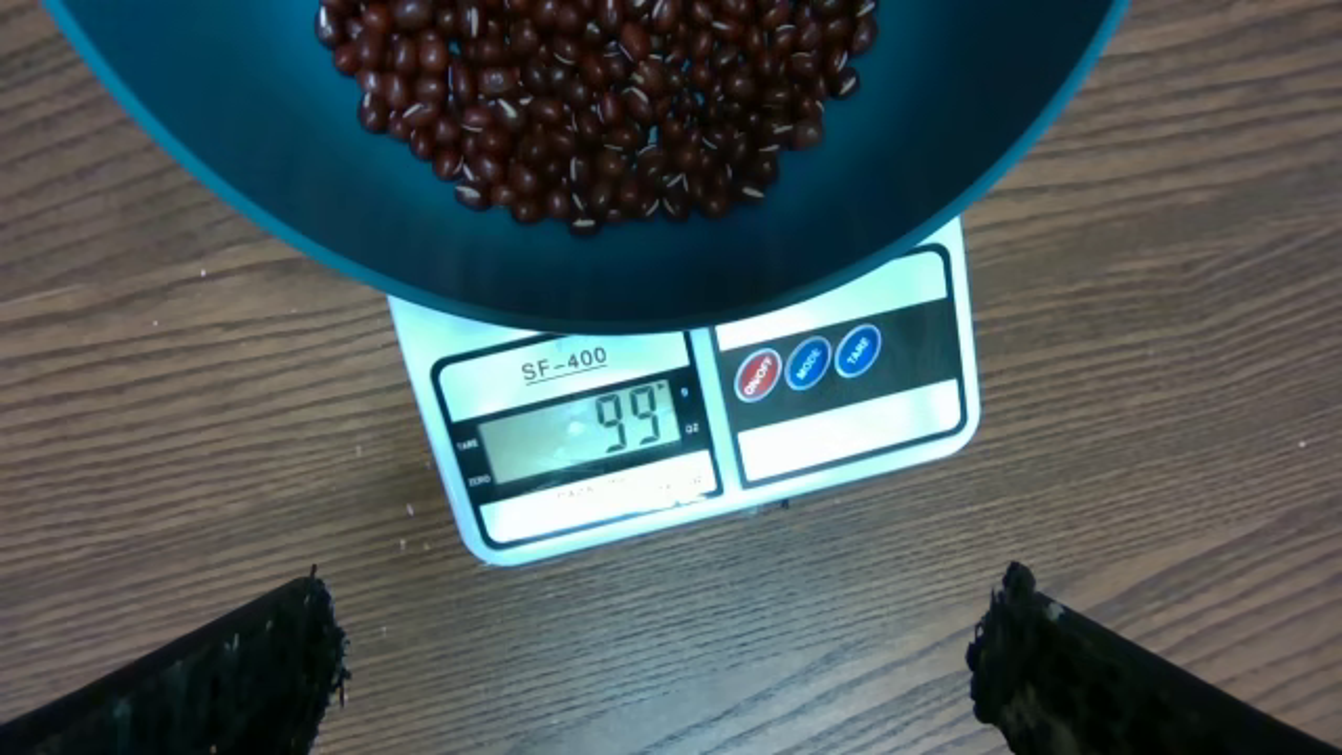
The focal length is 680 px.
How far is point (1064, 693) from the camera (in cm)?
8.1
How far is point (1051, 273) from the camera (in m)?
0.21
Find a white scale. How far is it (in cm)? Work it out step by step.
Position in the image: (613, 437)
Opposite edges: (429, 434), (973, 359)
Apparent size = √((973 - 429)² + (434 - 359)²) = 549 px
Actual size ≈ 15.2 cm
Depth = focal length · actual size / apparent size = 680 · 15.2 / 549 = 18.8 cm
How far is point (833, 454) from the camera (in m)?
0.20
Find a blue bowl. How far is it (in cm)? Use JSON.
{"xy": [217, 70], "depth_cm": 11.1}
